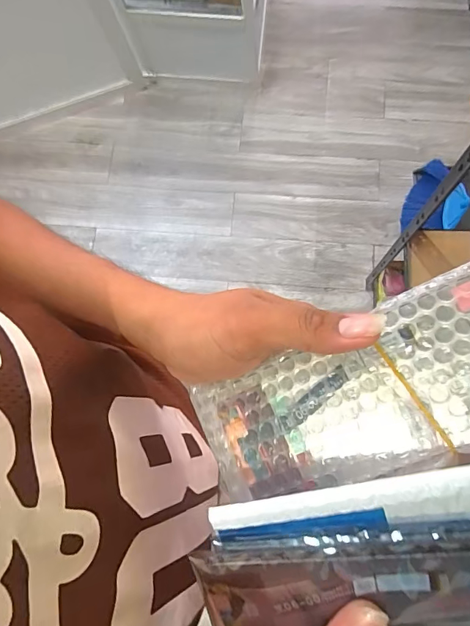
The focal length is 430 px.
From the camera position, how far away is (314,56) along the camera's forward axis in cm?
147.1

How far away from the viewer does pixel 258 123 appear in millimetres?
1456

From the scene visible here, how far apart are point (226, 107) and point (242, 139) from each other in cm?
15.4

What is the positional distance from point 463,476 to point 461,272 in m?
0.094

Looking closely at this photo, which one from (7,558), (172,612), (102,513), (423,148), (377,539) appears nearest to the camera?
(7,558)

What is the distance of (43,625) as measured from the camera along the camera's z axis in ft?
0.605

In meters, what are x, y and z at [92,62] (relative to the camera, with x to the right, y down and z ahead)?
(-0.435, -0.782, 1.343)

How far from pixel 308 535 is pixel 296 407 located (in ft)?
0.195

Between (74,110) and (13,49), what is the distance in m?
0.253

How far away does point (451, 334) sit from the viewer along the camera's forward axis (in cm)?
20.0

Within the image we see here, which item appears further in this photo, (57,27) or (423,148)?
(423,148)

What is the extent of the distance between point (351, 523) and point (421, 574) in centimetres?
3.9

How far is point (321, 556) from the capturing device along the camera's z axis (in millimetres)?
208

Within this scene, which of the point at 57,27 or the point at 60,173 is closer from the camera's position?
the point at 57,27

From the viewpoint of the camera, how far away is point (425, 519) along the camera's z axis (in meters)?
0.193

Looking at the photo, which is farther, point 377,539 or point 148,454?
point 148,454

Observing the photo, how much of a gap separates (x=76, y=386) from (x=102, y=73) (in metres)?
1.445

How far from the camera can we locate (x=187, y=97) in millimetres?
1529

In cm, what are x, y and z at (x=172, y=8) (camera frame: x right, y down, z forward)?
(-17.7, -87.6, 121.3)

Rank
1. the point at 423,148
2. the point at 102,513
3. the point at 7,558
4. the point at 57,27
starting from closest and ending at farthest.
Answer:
1. the point at 7,558
2. the point at 102,513
3. the point at 57,27
4. the point at 423,148

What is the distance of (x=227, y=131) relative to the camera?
4.791 feet

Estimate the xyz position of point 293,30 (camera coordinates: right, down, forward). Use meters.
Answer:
(0.217, -1.034, 1.500)

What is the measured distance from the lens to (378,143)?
140.5 centimetres
